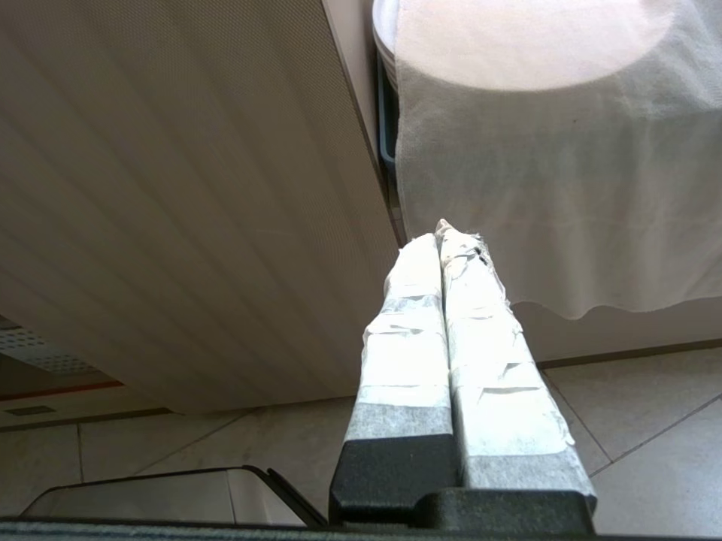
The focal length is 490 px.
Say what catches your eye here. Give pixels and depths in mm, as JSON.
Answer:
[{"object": "tiled floor", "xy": [705, 442], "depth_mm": 586}, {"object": "draped white cloth", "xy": [630, 173], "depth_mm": 355}]

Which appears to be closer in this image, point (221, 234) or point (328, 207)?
point (328, 207)

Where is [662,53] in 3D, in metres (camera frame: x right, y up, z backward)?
(0.216, 0.156, -0.327)

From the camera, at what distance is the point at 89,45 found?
261 mm

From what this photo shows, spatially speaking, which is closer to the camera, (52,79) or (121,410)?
(52,79)

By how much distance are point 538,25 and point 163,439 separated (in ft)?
2.580

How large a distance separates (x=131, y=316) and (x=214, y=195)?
22.7 cm

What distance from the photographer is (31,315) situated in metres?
0.511

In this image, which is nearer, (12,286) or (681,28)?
(681,28)

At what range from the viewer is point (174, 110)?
0.968ft

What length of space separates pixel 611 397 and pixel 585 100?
48.3 cm

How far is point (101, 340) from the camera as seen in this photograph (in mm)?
557

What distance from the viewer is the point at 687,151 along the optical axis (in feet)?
1.118

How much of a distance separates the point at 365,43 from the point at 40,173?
242 millimetres

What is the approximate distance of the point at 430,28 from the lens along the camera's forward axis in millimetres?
384

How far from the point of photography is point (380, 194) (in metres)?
0.359

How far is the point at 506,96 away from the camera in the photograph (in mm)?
329

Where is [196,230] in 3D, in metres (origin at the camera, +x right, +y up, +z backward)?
(-0.130, 0.032, -0.394)
